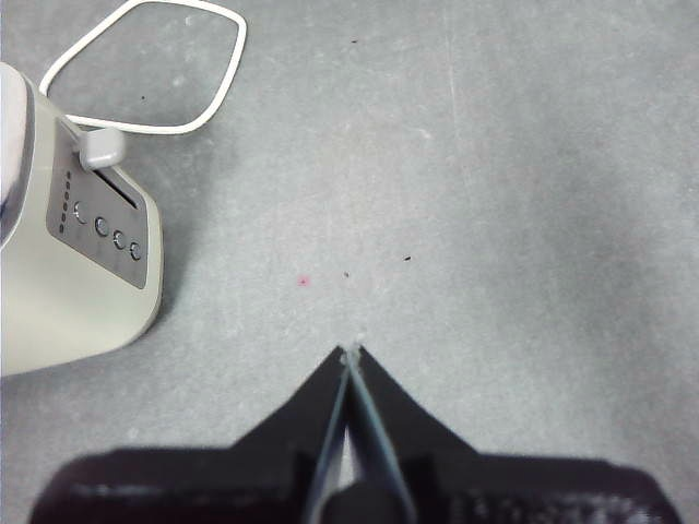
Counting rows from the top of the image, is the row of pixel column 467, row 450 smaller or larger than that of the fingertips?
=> larger
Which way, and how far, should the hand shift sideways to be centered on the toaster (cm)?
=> 17.0 left
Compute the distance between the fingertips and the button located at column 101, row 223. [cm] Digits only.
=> 26.3
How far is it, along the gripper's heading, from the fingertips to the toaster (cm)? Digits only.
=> 17.6
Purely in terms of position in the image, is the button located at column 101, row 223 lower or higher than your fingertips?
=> higher
